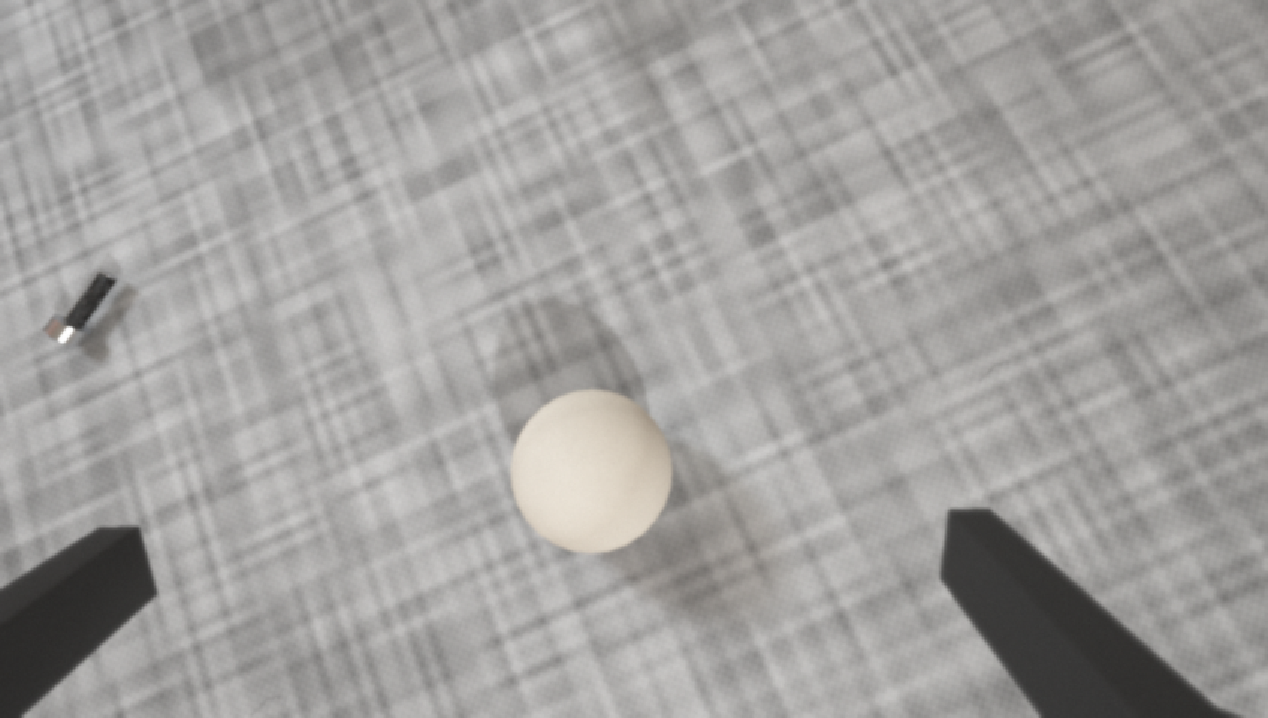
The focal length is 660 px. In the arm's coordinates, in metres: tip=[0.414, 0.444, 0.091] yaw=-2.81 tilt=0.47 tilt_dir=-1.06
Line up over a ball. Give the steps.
Ball: at (591, 471)
Spot straight below the gripper: (620, 515)
Error right in the image ≈ -0.006 m
Error up in the image ≈ 0.010 m
Image right, in the arm's axes = (cos(yaw), sin(yaw)) = (cos(-2.81), sin(-2.81)) = (-0.946, -0.326)
Image up, in the arm's axes = (-sin(yaw), cos(yaw)) = (0.326, -0.946)
Move = error right * image right + error up * image up = -0.006 * (-0.946, -0.326) + 0.010 * (0.326, -0.946) = (0.009, -0.008) m
Goal = tip + move = (0.414, 0.444) + (0.009, -0.008) = (0.423, 0.436) m
Distance to move = sqrt(0.009^2 + (-0.008)^2) = 0.012 m
Already lined up (within 0.02 m)? 0.012 < 0.02, so yes
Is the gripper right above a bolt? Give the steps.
Bolt: at (79, 313)
Spot straight below the gripper: (620, 515)
Error right in the image ≈ -0.182 m
Error up in the image ≈ 0.066 m
Image right, in the arm's axes = (cos(yaw), sin(yaw)) = (cos(-2.81), sin(-2.81)) = (-0.946, -0.326)
Image up, in the arm's axes = (-sin(yaw), cos(yaw)) = (0.326, -0.946)
Move = error right * image right + error up * image up = -0.182 * (-0.946, -0.326) + 0.066 * (0.326, -0.946) = (0.194, -0.003) m
Goal = tip + move = (0.414, 0.444) + (0.194, -0.003) = (0.608, 0.441) m
Distance to move = sqrt(0.194^2 + (-0.003)^2) = 0.194 m
Lined up (within 0.02 m)? 0.194 >= 0.02, so no
